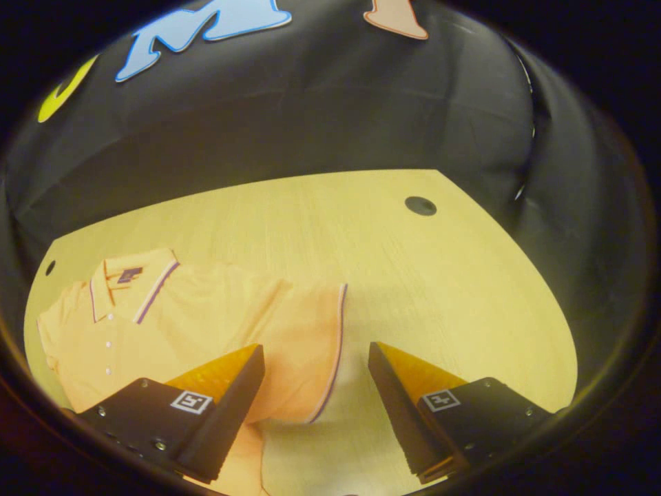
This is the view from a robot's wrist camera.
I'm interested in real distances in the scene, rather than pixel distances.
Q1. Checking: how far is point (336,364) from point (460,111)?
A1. A straight line from point (336,364) to point (460,111) would be 571 mm long.

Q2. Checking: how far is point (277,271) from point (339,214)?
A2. A straight line from point (277,271) to point (339,214) would be 142 mm long.

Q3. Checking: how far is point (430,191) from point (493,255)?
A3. A straight line from point (430,191) to point (493,255) would be 197 mm long.

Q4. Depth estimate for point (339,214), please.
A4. From where the picture was taken, point (339,214) is about 326 mm away.

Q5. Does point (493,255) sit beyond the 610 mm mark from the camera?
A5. no

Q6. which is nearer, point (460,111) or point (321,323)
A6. Between point (460,111) and point (321,323), the one closer to the camera is point (321,323).

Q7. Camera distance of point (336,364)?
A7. Along the camera's viewing axis, point (336,364) is 162 mm out.

